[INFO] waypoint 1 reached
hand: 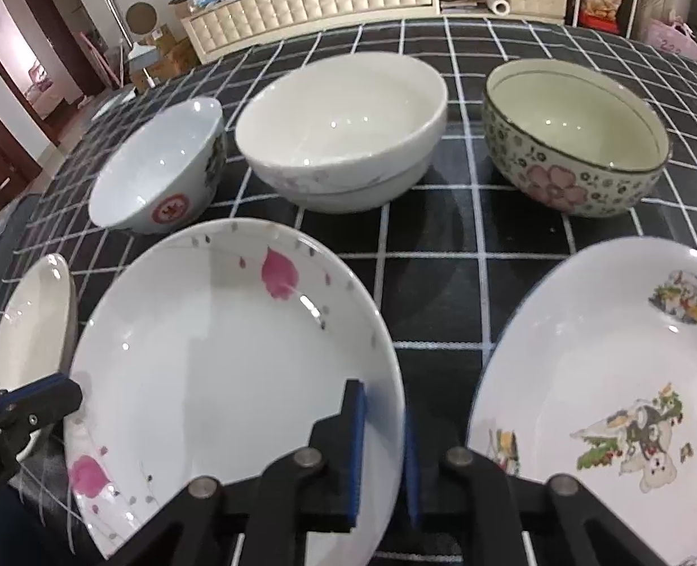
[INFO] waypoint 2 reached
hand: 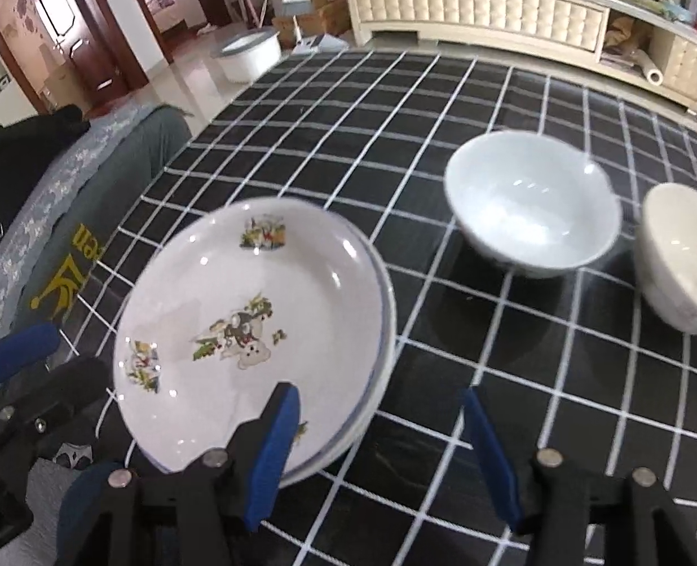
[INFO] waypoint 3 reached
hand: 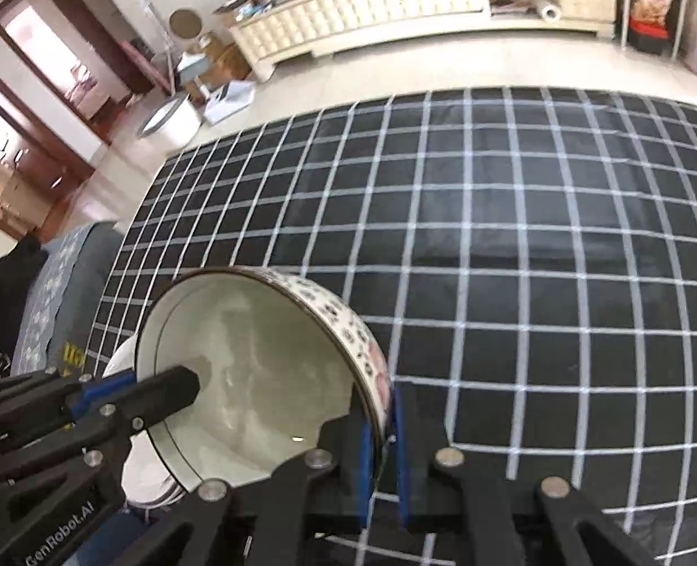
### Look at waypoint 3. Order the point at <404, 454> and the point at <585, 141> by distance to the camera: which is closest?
The point at <404, 454>.

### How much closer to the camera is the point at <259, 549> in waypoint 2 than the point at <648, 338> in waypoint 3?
3.6 centimeters.

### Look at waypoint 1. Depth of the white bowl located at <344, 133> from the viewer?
Around 20.5 centimeters.

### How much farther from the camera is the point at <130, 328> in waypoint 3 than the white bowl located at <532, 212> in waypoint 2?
20.4 centimeters.

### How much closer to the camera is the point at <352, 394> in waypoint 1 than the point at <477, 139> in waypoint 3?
22.8 centimeters.

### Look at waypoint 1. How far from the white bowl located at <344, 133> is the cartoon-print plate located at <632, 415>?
Around 22.0 centimeters.

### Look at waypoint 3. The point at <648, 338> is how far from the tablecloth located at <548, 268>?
Around 10.6 centimeters.

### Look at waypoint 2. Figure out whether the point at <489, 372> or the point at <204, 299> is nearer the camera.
The point at <489, 372>.

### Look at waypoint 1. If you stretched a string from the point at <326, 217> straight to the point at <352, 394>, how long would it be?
Around 11.6 centimeters.

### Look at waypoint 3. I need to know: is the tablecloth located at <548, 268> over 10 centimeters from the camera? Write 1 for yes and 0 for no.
1

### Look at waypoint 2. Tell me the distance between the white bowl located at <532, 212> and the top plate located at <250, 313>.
Around 20.3 centimeters.

